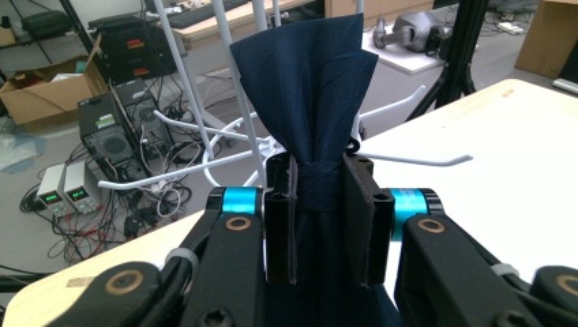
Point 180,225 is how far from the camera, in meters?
Its depth is about 0.437 meters.
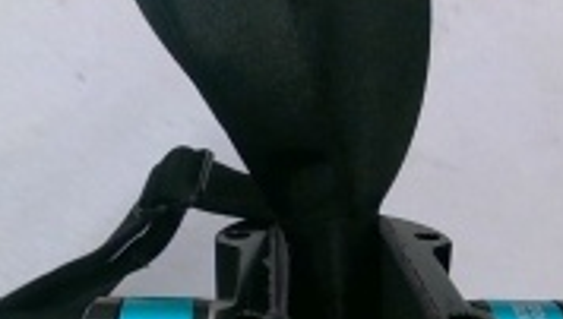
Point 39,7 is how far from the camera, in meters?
Its depth is about 0.243 meters.
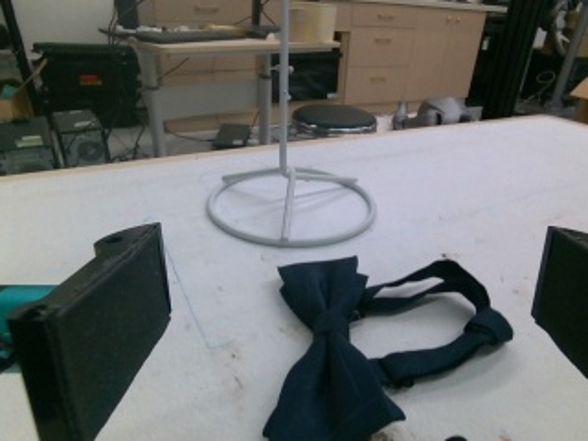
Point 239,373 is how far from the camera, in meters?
Its depth is about 0.182 meters.
